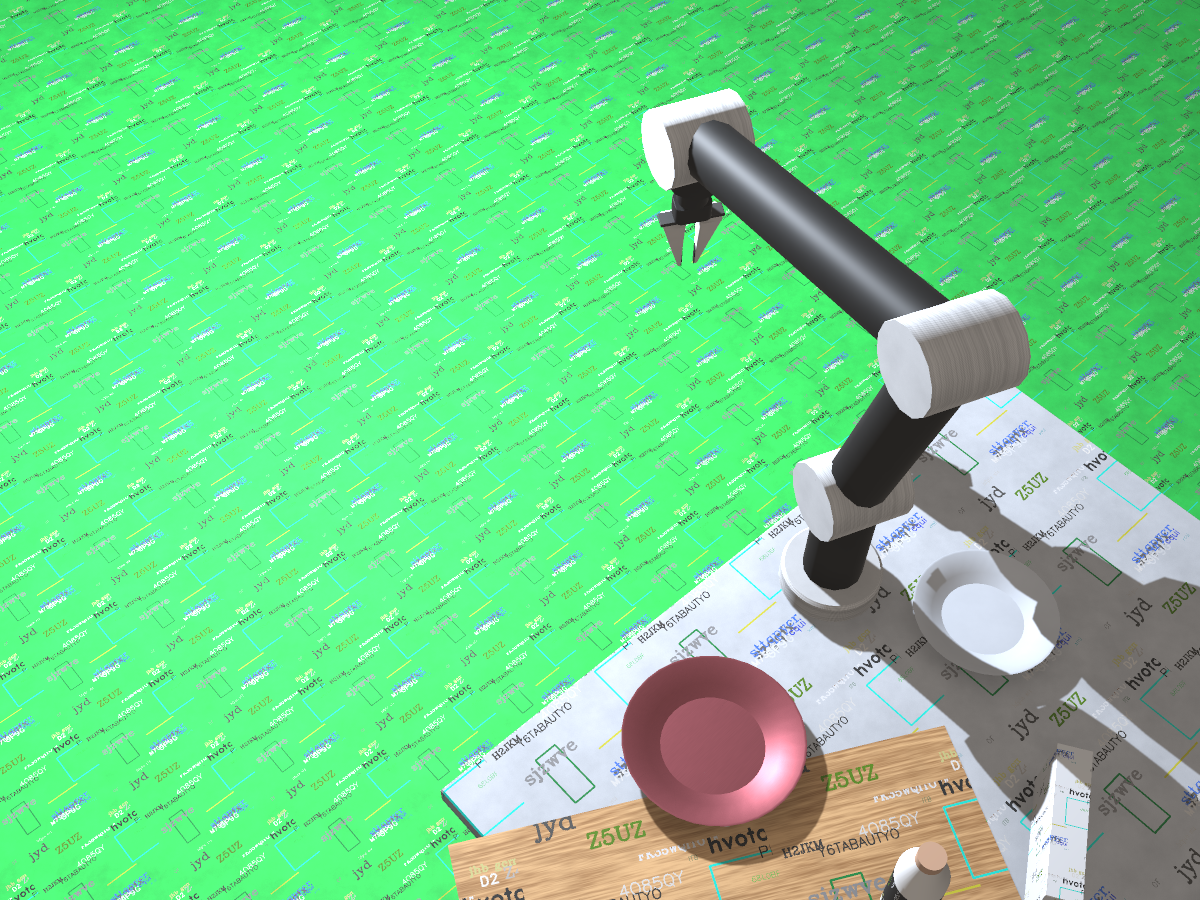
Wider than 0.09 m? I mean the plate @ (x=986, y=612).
yes
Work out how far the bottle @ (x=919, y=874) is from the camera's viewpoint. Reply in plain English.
Seen from the camera, the bottle @ (x=919, y=874) lies at a depth of 1.5 m.
